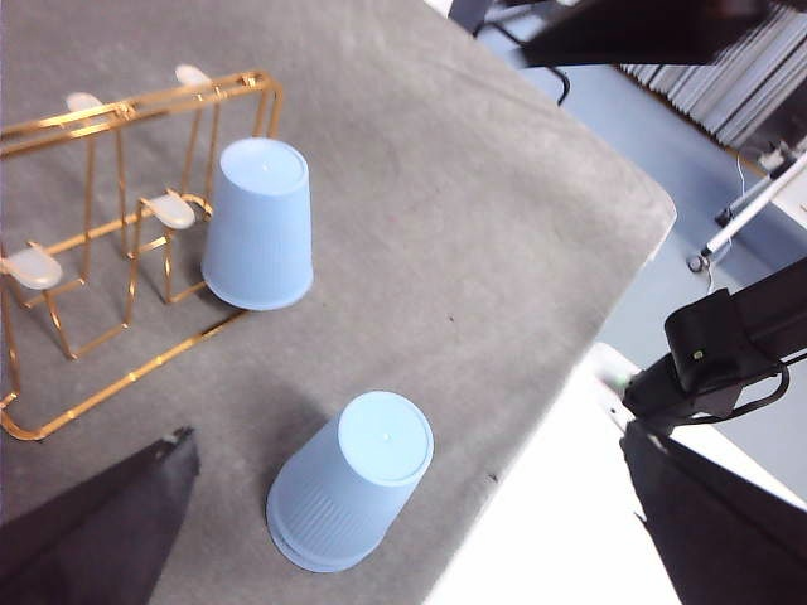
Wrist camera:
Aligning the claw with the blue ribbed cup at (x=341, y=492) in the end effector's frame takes 0.041 m left and 0.139 m down.
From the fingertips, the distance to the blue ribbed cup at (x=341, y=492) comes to 0.213 m.
